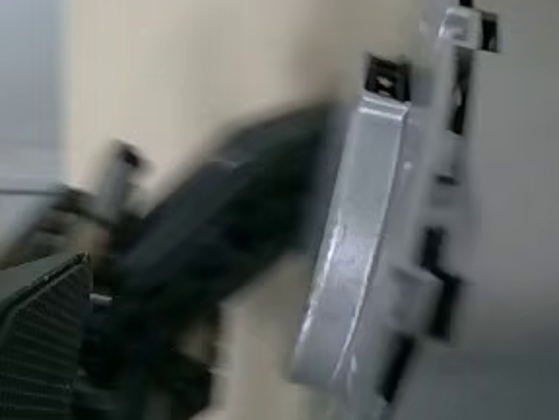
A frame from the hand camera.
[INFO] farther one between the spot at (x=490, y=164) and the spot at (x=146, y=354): The spot at (x=146, y=354).
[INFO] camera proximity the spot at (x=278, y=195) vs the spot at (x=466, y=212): The spot at (x=466, y=212).
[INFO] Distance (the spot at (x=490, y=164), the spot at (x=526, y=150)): 0.6 centimetres.
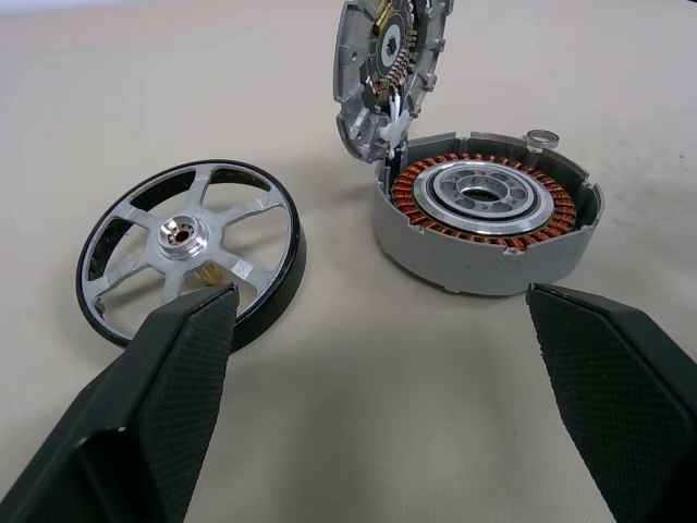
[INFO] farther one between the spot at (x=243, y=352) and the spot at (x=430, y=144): The spot at (x=430, y=144).
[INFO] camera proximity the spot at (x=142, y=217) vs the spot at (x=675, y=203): The spot at (x=142, y=217).
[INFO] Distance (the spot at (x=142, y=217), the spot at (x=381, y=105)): 10.7 centimetres.
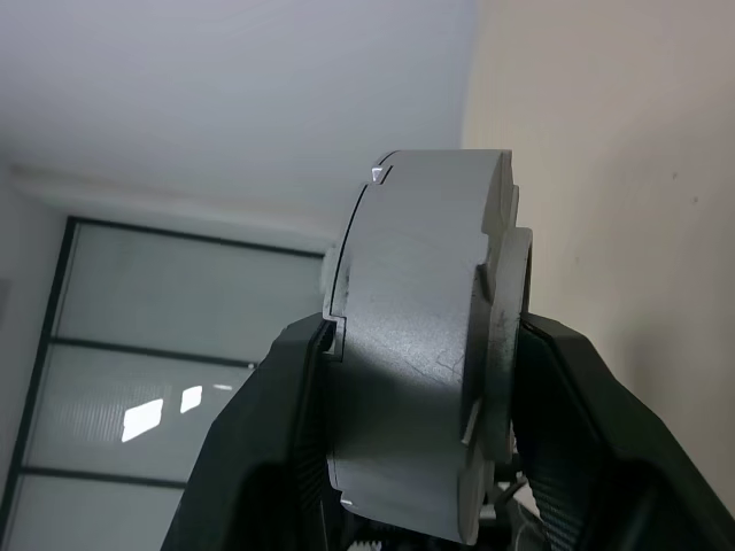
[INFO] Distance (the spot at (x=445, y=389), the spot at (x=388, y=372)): 1.0 centimetres.
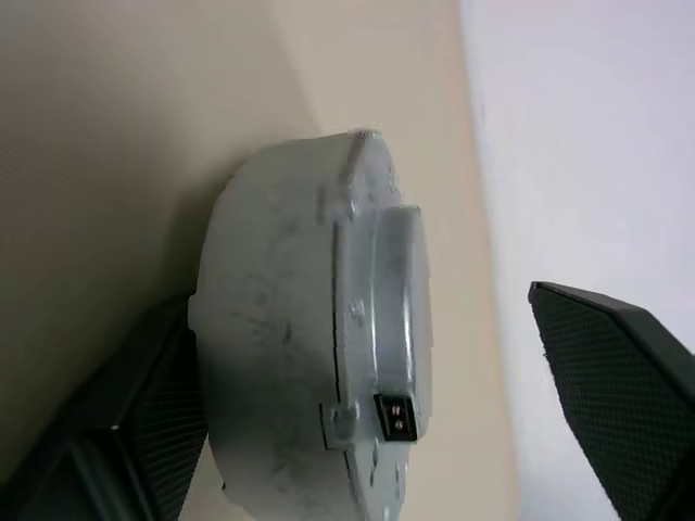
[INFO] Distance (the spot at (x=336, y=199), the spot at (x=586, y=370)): 5.6 centimetres.
